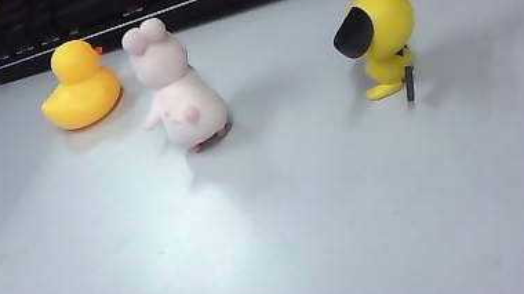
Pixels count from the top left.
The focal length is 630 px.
<question>To put the duck at the image centre by turning the camera, should the camera turn right or left?</question>
<answer>Left.</answer>
<question>Would pushing the duck toward the pink rabbit send it rightward in this image?</question>
<answer>Yes.</answer>
